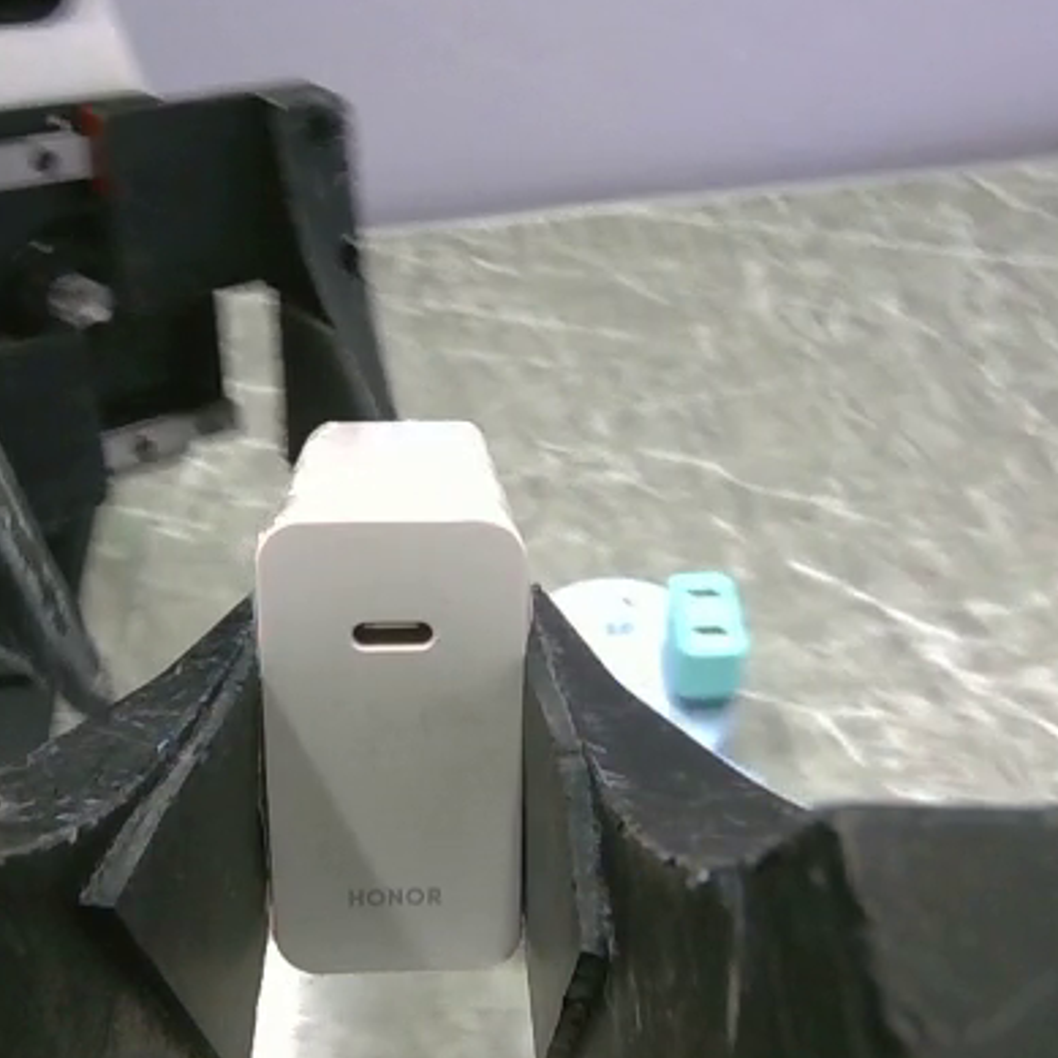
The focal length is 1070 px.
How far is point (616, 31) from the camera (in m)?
0.699
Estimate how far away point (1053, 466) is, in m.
0.555
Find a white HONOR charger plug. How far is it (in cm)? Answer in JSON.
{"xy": [393, 564], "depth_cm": 11.4}
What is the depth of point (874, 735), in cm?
46.8
